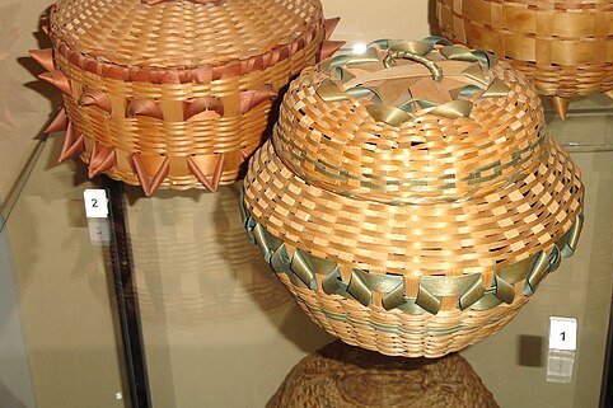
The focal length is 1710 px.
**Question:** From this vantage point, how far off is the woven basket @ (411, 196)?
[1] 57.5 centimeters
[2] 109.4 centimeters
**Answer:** [2] 109.4 centimeters

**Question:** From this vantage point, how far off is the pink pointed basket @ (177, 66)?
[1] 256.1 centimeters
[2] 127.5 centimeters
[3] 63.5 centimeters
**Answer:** [2] 127.5 centimeters

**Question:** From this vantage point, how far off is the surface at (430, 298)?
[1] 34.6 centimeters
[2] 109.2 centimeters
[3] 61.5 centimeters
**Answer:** [2] 109.2 centimeters

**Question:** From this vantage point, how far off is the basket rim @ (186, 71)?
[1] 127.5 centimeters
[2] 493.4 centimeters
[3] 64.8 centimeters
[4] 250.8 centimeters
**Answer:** [1] 127.5 centimeters

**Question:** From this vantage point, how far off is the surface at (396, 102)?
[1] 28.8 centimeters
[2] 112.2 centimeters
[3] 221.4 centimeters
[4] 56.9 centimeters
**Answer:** [2] 112.2 centimeters

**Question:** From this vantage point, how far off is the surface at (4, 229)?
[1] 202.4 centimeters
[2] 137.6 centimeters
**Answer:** [2] 137.6 centimeters

